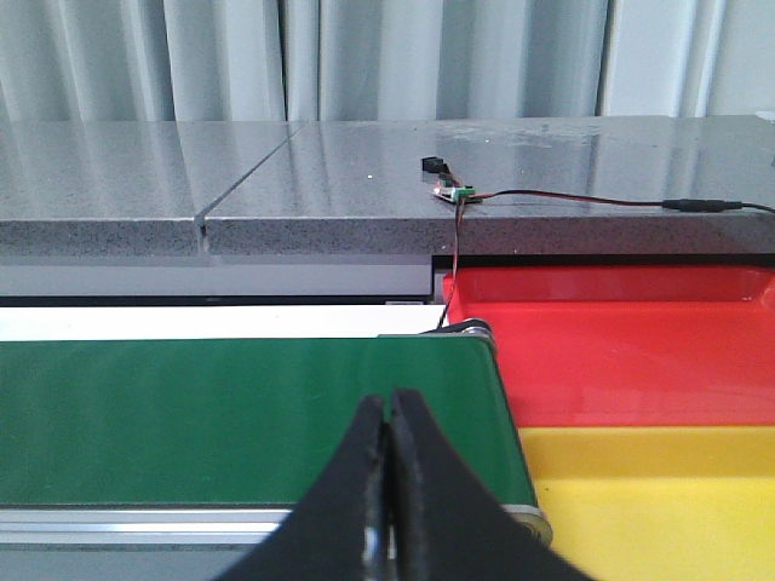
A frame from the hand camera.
In the image, is the red tray at (607, 345) down or up with respect to the yellow tray at (642, 502)?
1) up
2) down
-> 1
Do your fingertips sit right of the red tray at (607, 345)?
1) No
2) Yes
-> 1
Hey, can you tell whether the gripper is left or right of the yellow tray at (642, 502) in this picture?
1) left
2) right
-> 1
Which way, closer to the camera or farther from it, must the yellow tray at (642, 502) be carried to arrive at the red tray at (607, 345)?
1) closer
2) farther
-> 2
